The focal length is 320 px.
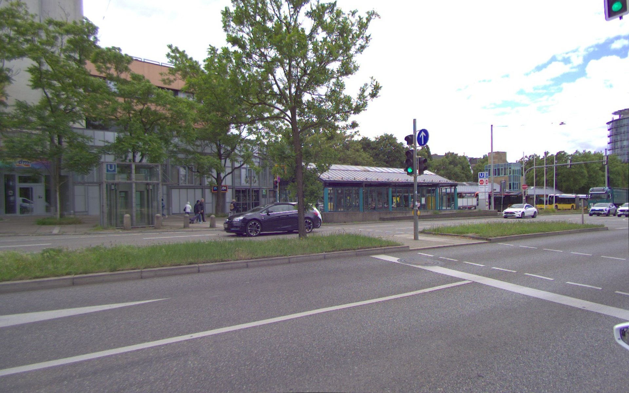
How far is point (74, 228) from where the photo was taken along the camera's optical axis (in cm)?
1616

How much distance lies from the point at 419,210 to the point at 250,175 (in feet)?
63.0

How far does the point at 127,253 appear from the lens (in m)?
6.36

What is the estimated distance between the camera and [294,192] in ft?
30.6

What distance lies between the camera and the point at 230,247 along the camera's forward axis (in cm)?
743

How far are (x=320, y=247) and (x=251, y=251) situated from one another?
179 centimetres

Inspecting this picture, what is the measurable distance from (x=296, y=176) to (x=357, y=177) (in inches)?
677

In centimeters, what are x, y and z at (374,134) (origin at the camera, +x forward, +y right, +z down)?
(7479, 1343, -1434)

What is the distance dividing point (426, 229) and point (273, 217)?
21.9 ft

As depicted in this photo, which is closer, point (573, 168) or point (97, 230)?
point (97, 230)

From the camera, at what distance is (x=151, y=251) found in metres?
6.67

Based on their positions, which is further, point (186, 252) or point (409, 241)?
point (409, 241)

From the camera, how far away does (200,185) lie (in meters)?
34.1

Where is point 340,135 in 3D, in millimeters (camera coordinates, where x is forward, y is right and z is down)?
(36656, 2670, -6901)

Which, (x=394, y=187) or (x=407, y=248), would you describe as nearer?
(x=407, y=248)

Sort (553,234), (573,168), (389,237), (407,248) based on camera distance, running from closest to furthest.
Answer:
(407,248) → (389,237) → (553,234) → (573,168)

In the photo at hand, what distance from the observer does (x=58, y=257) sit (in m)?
6.03

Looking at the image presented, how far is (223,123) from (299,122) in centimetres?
238

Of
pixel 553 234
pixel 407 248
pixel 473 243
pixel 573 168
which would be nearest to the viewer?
pixel 407 248

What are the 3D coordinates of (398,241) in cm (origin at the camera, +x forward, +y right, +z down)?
(949, 239, 121)

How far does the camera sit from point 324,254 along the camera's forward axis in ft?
26.0

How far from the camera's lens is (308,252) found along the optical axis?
7.79 metres

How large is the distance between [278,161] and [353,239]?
307cm
